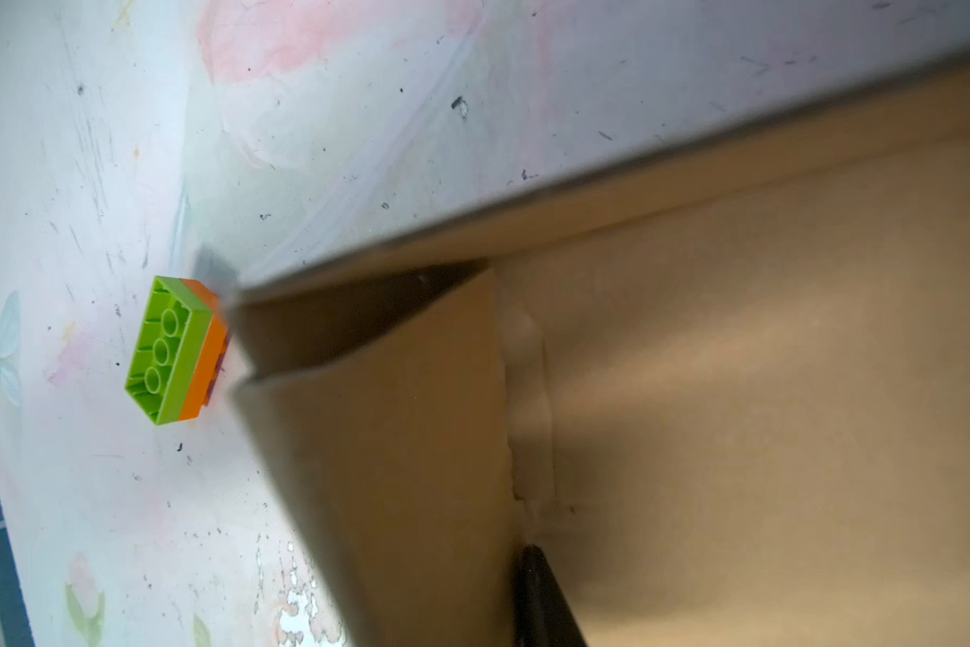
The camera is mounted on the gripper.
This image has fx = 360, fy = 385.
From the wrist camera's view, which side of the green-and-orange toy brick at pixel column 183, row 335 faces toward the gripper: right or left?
right

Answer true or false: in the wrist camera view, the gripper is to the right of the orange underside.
true

